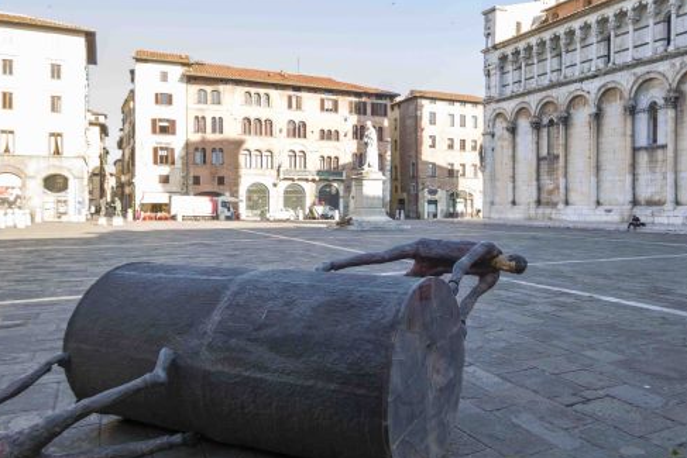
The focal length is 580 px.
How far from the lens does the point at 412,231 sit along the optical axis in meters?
26.5

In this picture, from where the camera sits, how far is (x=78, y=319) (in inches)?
119

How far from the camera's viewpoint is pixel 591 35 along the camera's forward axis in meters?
31.6

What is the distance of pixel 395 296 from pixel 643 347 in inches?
142

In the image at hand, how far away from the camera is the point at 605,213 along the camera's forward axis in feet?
97.7

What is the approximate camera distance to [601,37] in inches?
1220

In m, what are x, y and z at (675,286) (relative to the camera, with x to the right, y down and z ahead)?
(5.07, 0.89, 8.28)

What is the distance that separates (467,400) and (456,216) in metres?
58.8

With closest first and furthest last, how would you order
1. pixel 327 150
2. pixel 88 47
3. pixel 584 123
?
pixel 584 123, pixel 88 47, pixel 327 150

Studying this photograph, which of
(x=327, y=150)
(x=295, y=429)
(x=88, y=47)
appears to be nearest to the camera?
(x=295, y=429)

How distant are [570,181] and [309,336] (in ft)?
110

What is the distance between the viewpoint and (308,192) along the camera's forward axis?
5711 cm

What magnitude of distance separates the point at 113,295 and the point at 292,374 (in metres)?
1.16

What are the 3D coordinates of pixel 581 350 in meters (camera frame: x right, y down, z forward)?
(2.07, 1.05, 4.80)

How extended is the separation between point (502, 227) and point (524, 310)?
2607cm

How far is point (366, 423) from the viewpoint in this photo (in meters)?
2.19

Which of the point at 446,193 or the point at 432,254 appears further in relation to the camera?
the point at 446,193

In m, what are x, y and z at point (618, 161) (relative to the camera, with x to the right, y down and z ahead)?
(14.84, -3.66, 29.41)

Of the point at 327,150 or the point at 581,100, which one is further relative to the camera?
the point at 327,150

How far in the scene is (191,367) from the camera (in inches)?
102

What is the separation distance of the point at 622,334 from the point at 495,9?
39.8 meters

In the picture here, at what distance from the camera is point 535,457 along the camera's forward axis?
9.24 ft

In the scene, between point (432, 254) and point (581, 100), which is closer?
point (432, 254)
